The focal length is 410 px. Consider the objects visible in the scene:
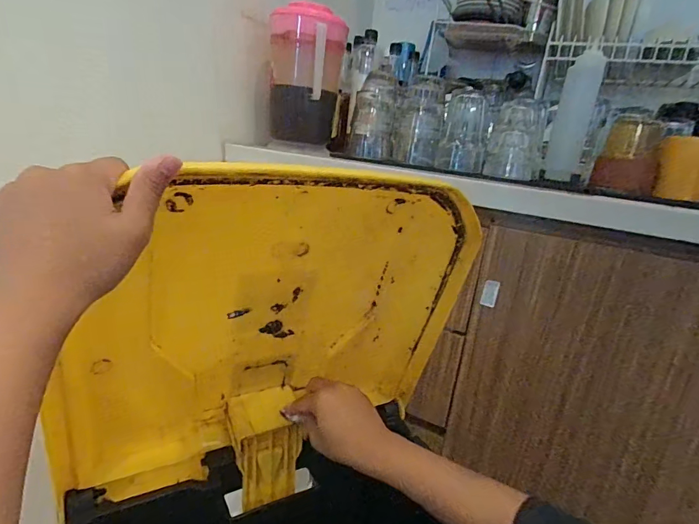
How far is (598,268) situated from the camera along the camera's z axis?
623 millimetres

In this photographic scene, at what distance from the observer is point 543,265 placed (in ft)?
2.130

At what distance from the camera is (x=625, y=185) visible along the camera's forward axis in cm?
65.3

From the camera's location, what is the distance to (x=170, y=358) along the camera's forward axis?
0.420m

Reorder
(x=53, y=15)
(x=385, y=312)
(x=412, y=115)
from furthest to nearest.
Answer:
(x=412, y=115), (x=53, y=15), (x=385, y=312)

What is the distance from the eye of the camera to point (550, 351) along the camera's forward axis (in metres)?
0.675

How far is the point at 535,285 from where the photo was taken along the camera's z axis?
0.663 metres

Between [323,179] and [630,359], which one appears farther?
[630,359]

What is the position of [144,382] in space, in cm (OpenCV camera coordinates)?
(-20.6, 12.1, 41.6)

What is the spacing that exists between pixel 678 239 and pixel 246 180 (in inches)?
23.23

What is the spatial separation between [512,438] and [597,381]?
0.179m

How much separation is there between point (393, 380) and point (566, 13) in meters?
0.859

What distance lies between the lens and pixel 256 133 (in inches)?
35.38

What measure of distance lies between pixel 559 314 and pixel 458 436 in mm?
290

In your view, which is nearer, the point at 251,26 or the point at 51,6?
the point at 51,6

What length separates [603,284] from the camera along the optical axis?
62.9 cm

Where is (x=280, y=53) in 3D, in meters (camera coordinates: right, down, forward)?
(-0.134, -0.403, 0.801)

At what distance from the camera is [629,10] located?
858mm

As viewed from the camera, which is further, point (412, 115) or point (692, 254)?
point (412, 115)

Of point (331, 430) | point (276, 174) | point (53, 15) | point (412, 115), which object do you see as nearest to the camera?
point (276, 174)

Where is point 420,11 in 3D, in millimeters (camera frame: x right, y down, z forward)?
(204, -725, 1202)

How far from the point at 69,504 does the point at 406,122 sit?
0.740 m

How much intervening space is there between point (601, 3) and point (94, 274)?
1074 millimetres
